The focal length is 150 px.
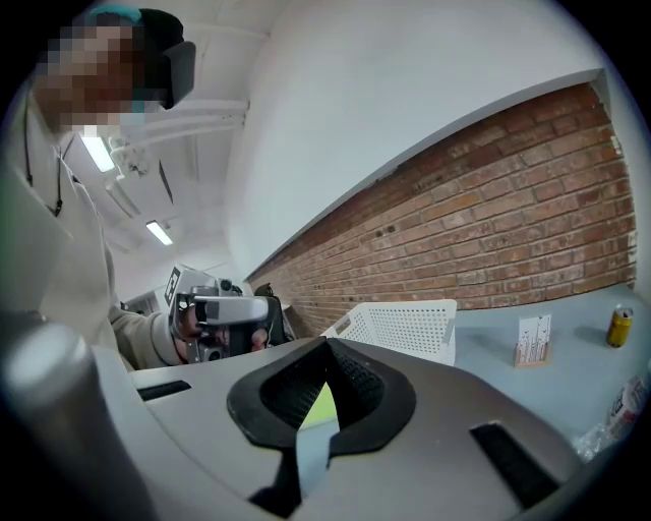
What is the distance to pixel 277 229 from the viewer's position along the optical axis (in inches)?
49.17

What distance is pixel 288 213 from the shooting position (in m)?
1.038

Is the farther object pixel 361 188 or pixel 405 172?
pixel 361 188

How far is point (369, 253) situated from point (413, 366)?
77.6 cm

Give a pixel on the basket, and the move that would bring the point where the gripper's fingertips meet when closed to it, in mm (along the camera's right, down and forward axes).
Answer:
(402, 329), offset (269, 166, 355)

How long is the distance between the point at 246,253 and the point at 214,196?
147.5 centimetres

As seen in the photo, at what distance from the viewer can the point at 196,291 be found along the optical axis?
169 millimetres

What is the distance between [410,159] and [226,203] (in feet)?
10.583

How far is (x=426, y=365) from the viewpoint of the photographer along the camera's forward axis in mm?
62

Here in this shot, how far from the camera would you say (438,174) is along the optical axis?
0.440 meters

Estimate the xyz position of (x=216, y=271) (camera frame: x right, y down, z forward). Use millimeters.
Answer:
(-3122, 211, 3942)

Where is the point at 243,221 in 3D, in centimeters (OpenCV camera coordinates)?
(-114.1, -60.6, 200.8)

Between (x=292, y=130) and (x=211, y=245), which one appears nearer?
(x=292, y=130)

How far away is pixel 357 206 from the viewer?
29.76 inches

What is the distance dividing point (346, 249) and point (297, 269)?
2.378 ft

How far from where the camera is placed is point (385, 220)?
67.3 cm

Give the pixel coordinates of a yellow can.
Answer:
(616, 327)

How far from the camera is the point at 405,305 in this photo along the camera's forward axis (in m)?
0.433

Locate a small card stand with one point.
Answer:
(532, 342)
